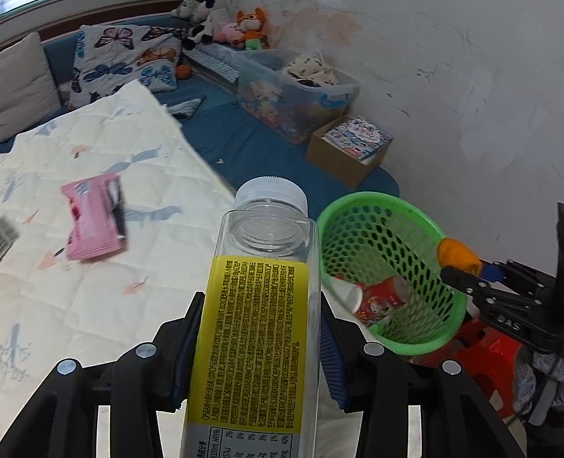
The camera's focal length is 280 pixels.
how far behind the spot at column 211, row 231, depth-wise, is the spot at column 425, row 132?
Options: 0.53 meters | 1.49 meters | 0.89 meters
-> 0.53 meters
Which is the more distant of the spot at column 403, row 171 and the spot at column 215, row 431?
Options: the spot at column 215, row 431 | the spot at column 403, row 171
-> the spot at column 403, row 171
Compute the depth of the spot at column 125, row 204 in camera coordinates.
Options: 0.48 meters | 0.17 meters | 0.10 meters | 0.28 meters
-> 0.28 meters
The spot at column 351, row 406 nearer to the lens than the spot at column 246, row 26?
Options: Yes | No
-> Yes
